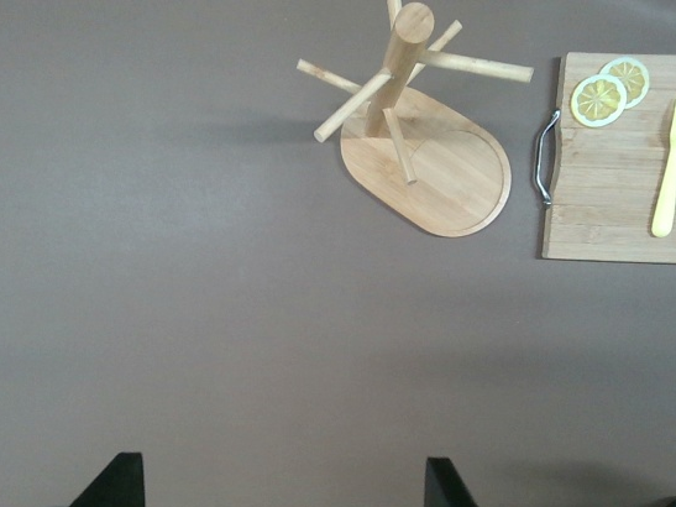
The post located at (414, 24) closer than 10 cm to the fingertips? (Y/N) N
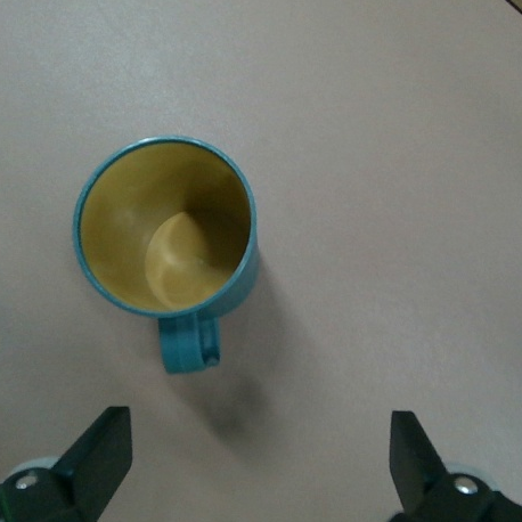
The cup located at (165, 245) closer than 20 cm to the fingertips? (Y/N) Y
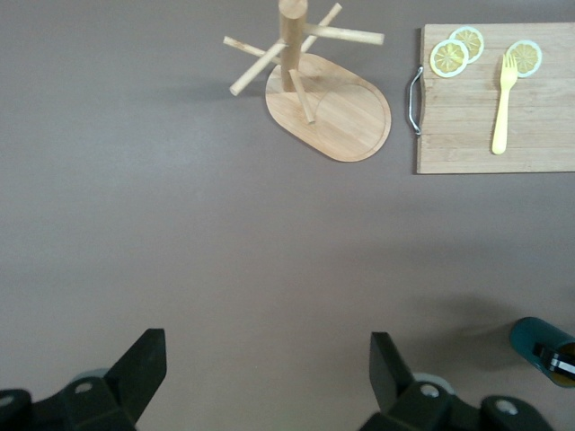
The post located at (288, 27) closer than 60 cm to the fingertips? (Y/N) Y
